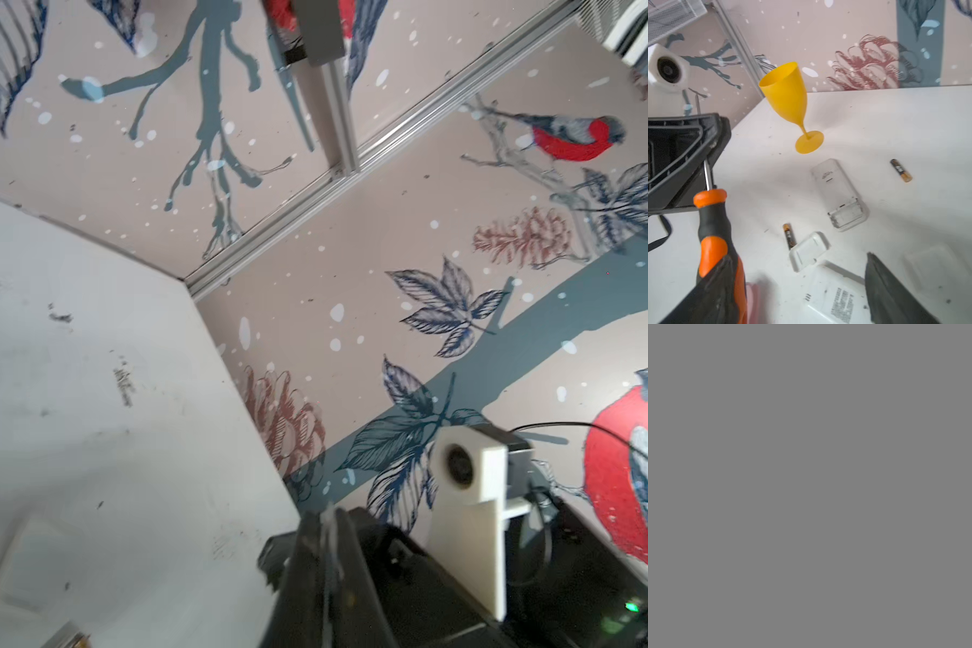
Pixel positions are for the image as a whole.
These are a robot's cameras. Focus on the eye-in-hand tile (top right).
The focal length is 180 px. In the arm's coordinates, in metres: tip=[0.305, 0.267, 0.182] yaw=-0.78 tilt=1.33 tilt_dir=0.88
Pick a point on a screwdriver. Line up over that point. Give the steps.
Screwdriver: at (711, 224)
Spot straight below the gripper: (853, 323)
Error right in the picture ≈ -0.048 m
Error up in the picture ≈ 0.021 m
Picture right, in the arm's axes = (cos(yaw), sin(yaw)) = (cos(-0.78), sin(-0.78)) = (0.711, -0.703)
Picture up, in the arm's axes = (-sin(yaw), cos(yaw)) = (0.703, 0.711)
Move = error right × picture right + error up × picture up = -0.048 × (0.711, -0.703) + 0.021 × (0.703, 0.711) = (-0.019, 0.049) m
New position = tip + move = (0.305, 0.267) + (-0.019, 0.049) = (0.286, 0.316) m
Distance to move = √((-0.019)² + 0.049²) = 0.053 m
Lined up before moving (within 0.02 m)? 0.053 ≥ 0.02, so no
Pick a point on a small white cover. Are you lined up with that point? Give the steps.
Small white cover: at (809, 250)
Spot straight below the gripper: (853, 323)
Error right in the picture ≈ -0.048 m
Error up in the picture ≈ 0.084 m
Picture right, in the arm's axes = (cos(yaw), sin(yaw)) = (cos(-0.78), sin(-0.78)) = (0.711, -0.703)
Picture up, in the arm's axes = (-sin(yaw), cos(yaw)) = (0.703, 0.711)
Move = error right × picture right + error up × picture up = -0.048 × (0.711, -0.703) + 0.084 × (0.703, 0.711) = (0.025, 0.093) m
New position = tip + move = (0.305, 0.267) + (0.025, 0.093) = (0.330, 0.360) m
Distance to move = √(0.025² + 0.093²) = 0.096 m
Lined up (within 0.02 m)? 0.096 ≥ 0.02, so no
